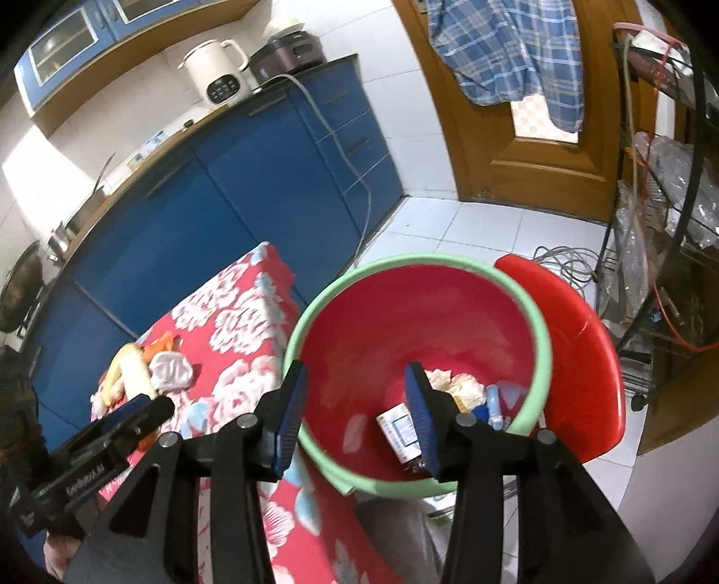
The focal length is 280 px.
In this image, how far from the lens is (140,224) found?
0.525 metres

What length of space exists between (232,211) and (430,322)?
0.654m

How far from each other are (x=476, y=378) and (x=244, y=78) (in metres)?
1.088

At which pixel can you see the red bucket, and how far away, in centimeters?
(387, 324), 36.4 centimeters

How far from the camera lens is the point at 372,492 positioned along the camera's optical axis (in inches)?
6.40

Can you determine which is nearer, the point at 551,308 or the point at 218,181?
the point at 551,308

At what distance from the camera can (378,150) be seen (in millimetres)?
1114

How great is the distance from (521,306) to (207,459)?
24.5cm

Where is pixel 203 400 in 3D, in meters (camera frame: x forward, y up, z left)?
(0.264, -0.117, 0.175)

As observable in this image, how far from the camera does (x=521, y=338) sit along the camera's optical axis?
23.0 centimetres

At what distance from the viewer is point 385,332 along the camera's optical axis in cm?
37.5

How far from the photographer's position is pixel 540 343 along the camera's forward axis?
175mm

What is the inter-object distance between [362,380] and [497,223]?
3.118 feet

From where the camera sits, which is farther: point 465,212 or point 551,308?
point 465,212

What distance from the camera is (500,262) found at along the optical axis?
32.9 centimetres

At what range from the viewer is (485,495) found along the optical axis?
0.155 feet

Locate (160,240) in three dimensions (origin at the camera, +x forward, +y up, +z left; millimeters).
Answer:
(580, 151, 516)

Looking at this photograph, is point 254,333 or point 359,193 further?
point 359,193
